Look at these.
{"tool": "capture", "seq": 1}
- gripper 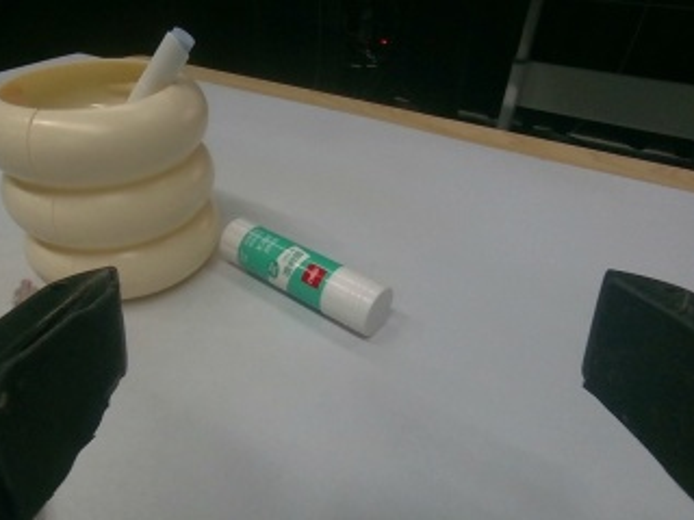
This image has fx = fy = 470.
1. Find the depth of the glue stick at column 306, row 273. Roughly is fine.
around 229 mm
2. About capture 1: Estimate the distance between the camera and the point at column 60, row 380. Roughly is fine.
around 63 mm
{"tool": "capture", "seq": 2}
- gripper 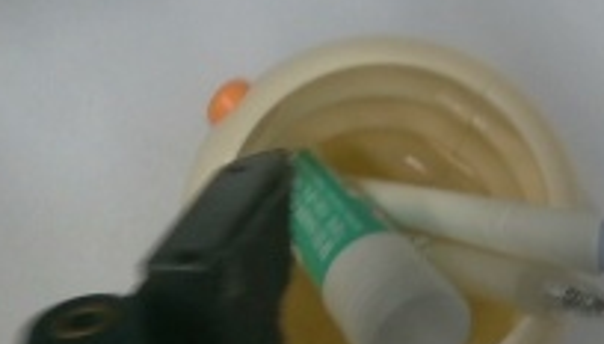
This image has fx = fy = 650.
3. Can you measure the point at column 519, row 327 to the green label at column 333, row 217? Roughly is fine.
around 50 mm
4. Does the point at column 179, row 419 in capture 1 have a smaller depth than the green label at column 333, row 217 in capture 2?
no
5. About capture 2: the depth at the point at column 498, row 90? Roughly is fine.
around 157 mm
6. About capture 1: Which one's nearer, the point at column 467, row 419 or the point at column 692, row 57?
the point at column 467, row 419
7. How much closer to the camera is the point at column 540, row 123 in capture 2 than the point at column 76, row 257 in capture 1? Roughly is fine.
54 mm
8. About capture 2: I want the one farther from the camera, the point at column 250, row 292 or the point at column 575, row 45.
the point at column 575, row 45
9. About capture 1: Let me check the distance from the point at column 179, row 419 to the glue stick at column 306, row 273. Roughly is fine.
around 87 mm
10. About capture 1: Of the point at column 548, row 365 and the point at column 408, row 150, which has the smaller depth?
the point at column 548, row 365
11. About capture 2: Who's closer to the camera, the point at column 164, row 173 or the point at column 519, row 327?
the point at column 519, row 327
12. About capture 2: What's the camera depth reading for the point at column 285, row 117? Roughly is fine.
around 168 mm
